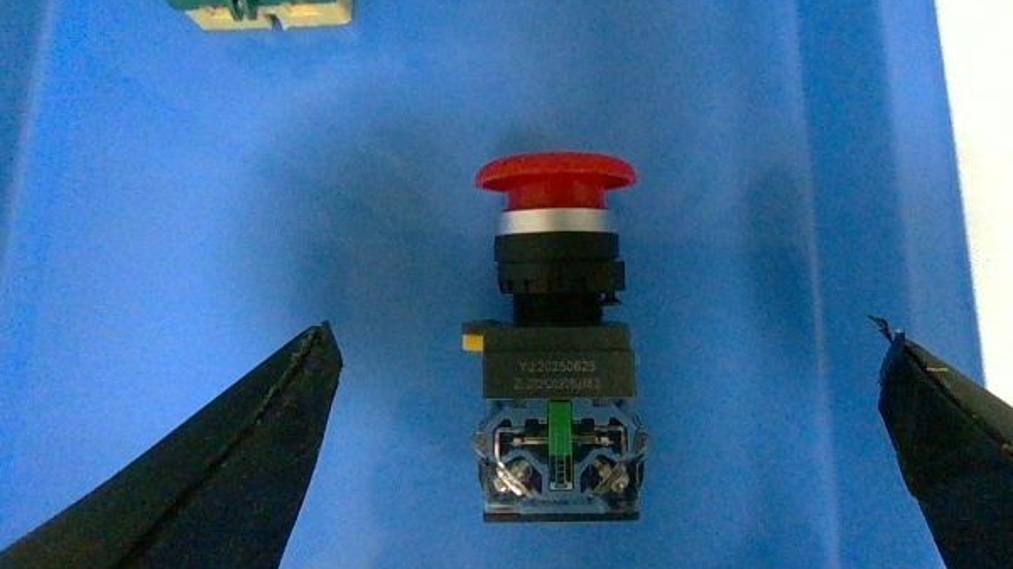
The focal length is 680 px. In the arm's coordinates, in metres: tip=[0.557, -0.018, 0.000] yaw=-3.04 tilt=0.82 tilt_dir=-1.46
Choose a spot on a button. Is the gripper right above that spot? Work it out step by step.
Button: pixel (554, 357)
Where the gripper would land: (580, 350)
Error right in the picture ≈ -0.005 m
Error up in the picture ≈ -0.001 m
Picture right, in the arm's axes = (cos(yaw), sin(yaw)) = (cos(-3.04), sin(-3.04)) = (-0.995, -0.101)
Picture up, in the arm's axes = (-sin(yaw), cos(yaw)) = (0.101, -0.995)
Move = error right × picture right + error up × picture up = -0.005 × (-0.995, -0.101) + (-0.001) × (0.101, -0.995) = (0.005, 0.002) m
Target = tip + move = (0.557, -0.018) + (0.005, 0.002) = (0.562, -0.016) m
Length of the move = √(0.005² + 0.002²) = 0.005 m
Lined up (within 0.02 m)? 0.005 < 0.02, so yes
